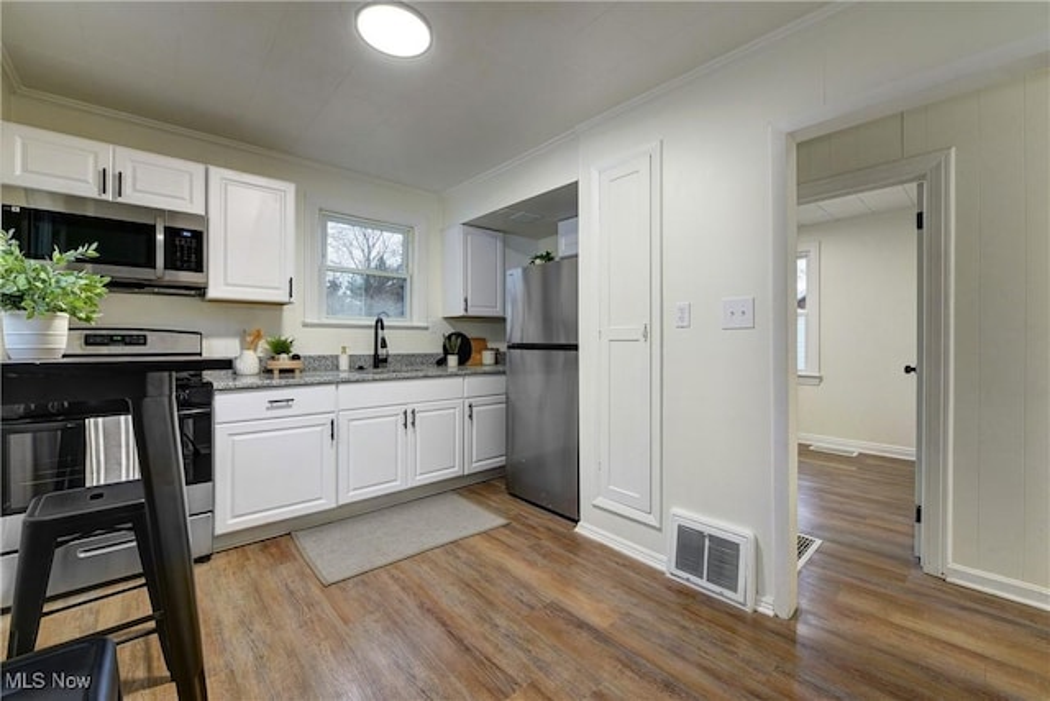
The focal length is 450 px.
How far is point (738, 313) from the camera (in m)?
1.927
